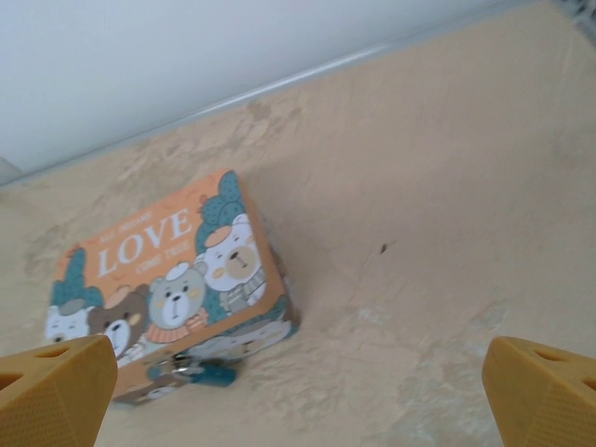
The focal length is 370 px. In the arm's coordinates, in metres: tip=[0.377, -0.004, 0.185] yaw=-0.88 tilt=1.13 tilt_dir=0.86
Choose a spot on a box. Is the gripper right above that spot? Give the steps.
Box: at (168, 275)
Where the gripper would land: (396, 437)
Error right in the picture ≈ -0.132 m
Error up in the picture ≈ 0.096 m
Picture right, in the arm's axes = (cos(yaw), sin(yaw)) = (cos(-0.88), sin(-0.88)) = (0.637, -0.771)
Picture up, in the arm's axes = (-sin(yaw), cos(yaw)) = (0.771, 0.637)
Move = error right × picture right + error up × picture up = -0.132 × (0.637, -0.771) + 0.096 × (0.771, 0.637) = (-0.010, 0.163) m
Target = tip + move = (0.377, -0.004) + (-0.010, 0.163) = (0.367, 0.159) m
Distance to move = √((-0.010)² + 0.163²) = 0.163 m
Lined up (within 0.02 m)? 0.163 ≥ 0.02, so no
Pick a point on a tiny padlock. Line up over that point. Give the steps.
Tiny padlock: at (212, 375)
Where the gripper would land: (396, 437)
Error right in the picture ≈ -0.119 m
Error up in the picture ≈ 0.040 m
Picture right, in the arm's axes = (cos(yaw), sin(yaw)) = (cos(-0.88), sin(-0.88)) = (0.637, -0.771)
Picture up, in the arm's axes = (-sin(yaw), cos(yaw)) = (0.771, 0.637)
Move = error right × picture right + error up × picture up = -0.119 × (0.637, -0.771) + 0.040 × (0.771, 0.637) = (-0.045, 0.117) m
Target = tip + move = (0.377, -0.004) + (-0.045, 0.117) = (0.332, 0.113) m
Distance to move = √((-0.045)² + 0.117²) = 0.125 m
Lined up already (within 0.02 m)? 0.125 ≥ 0.02, so no
